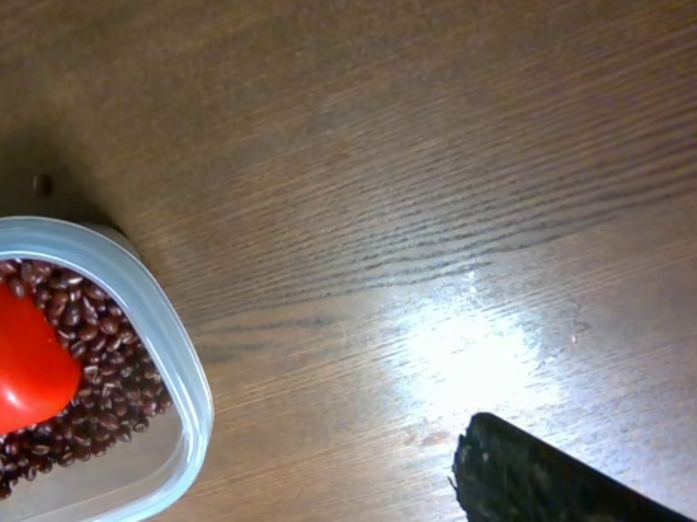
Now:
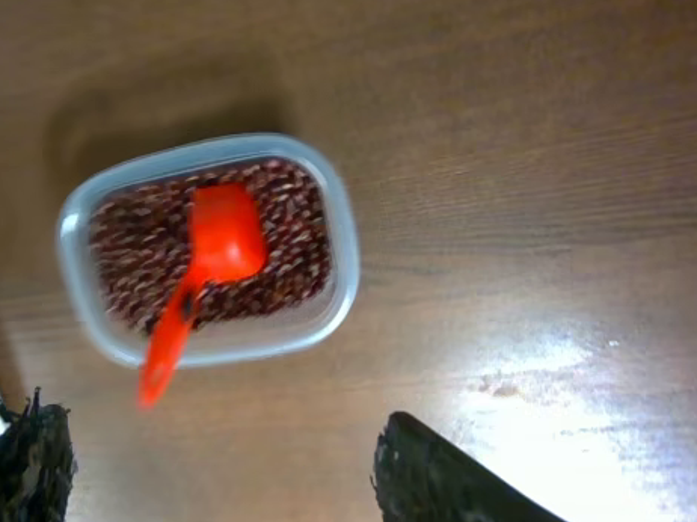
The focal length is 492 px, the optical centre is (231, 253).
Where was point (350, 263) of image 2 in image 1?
[189, 393]
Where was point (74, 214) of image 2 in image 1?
out of view
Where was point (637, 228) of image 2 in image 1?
[565, 221]
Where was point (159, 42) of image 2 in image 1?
out of view
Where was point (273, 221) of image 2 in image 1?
[72, 328]
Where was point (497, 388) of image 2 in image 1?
[424, 437]
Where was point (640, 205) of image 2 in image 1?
[566, 192]
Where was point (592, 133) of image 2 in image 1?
[498, 106]
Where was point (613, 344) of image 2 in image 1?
[550, 361]
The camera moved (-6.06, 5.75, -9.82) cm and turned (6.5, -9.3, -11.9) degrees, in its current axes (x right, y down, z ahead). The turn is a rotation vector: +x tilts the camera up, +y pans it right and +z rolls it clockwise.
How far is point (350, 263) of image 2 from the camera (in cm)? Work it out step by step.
In image 1: (189, 393)
Lens distortion: small
With the camera's turn undone = (189, 393) rotated by (-6.5, 9.3, 11.9) degrees = (234, 450)
Parallax in y = 450 - 263 = 187 px
Pixels from centre = 450 - 253 = 197 px
Depth = (focal length · move down - pixels from centre · move ahead) / parallax = (492 · 5.75 - 197 · (-9.82)) / 187 = (2829 - (-1934.54)) / 187 = 4763.54 / 187 = 25.5 cm
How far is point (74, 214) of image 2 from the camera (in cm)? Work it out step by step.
In image 1: out of view, so can't triangulate
Estimated depth ≈ 27.6 cm
